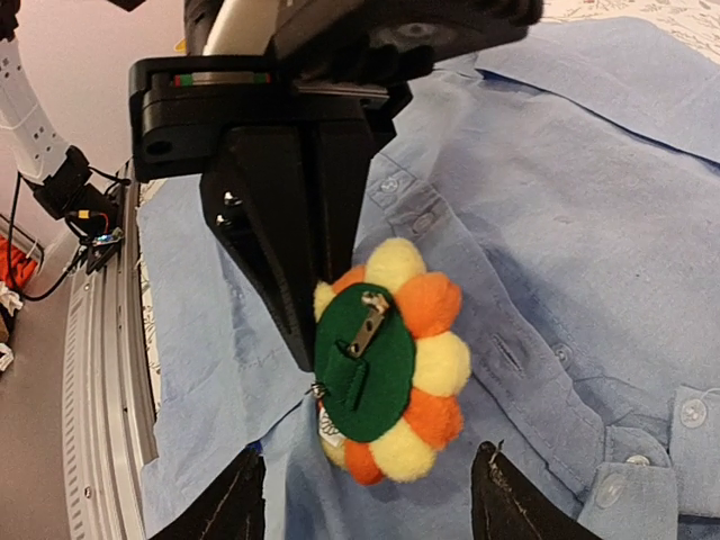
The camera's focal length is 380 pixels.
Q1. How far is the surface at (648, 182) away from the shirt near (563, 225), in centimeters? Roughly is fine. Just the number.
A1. 6

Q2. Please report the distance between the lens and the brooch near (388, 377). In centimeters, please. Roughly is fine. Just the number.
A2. 9

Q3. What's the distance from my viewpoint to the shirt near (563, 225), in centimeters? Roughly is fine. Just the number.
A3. 18

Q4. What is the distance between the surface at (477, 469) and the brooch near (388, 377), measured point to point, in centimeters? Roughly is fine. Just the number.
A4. 4

